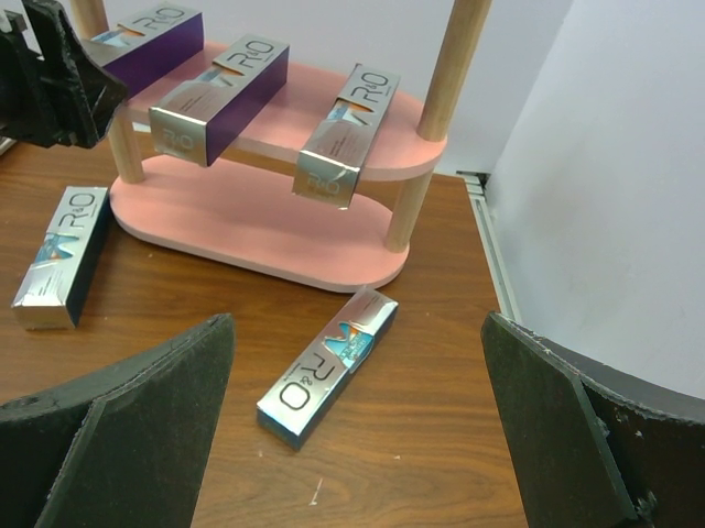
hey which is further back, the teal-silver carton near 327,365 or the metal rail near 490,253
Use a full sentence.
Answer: Ranking the teal-silver carton near 327,365 and the metal rail near 490,253 by depth, the farther comes out as the metal rail.
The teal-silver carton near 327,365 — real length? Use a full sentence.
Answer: The span of the teal-silver carton near 327,365 along its longest direction is 0.186m.
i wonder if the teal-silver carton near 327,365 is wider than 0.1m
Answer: No
